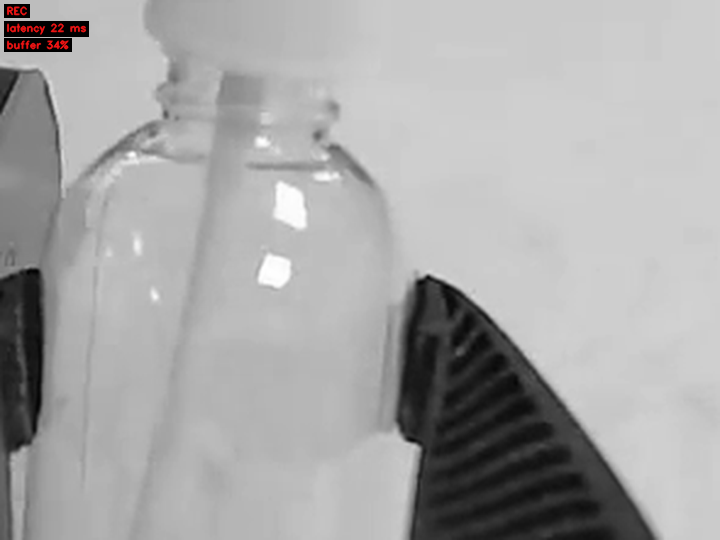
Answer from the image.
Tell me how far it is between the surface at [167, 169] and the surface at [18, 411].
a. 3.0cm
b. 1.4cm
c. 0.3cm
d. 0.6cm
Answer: a
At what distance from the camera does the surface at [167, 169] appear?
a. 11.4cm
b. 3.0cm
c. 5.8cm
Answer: a
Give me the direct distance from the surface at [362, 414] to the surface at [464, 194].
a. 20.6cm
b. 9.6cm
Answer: a
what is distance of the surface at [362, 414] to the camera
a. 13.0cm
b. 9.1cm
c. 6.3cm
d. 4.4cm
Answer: a
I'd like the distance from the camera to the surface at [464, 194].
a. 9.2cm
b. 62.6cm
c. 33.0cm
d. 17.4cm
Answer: c
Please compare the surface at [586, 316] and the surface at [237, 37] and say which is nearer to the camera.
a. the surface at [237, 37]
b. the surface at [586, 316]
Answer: a
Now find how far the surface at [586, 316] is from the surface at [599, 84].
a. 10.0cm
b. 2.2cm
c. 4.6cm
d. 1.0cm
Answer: a
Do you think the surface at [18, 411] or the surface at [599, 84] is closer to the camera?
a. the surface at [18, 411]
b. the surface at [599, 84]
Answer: a
